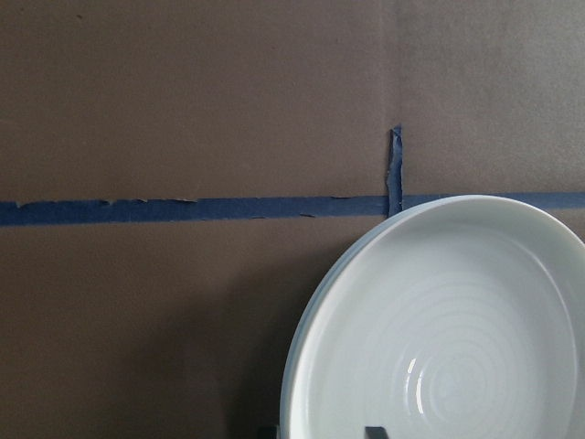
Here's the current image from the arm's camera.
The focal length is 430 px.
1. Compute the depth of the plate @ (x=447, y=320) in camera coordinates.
212mm
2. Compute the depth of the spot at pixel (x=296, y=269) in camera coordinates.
203mm
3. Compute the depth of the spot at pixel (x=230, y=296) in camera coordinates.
194mm
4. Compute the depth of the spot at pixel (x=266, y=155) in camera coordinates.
200mm
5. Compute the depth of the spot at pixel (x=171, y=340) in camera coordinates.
187mm
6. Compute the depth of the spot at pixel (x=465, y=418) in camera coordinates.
215mm
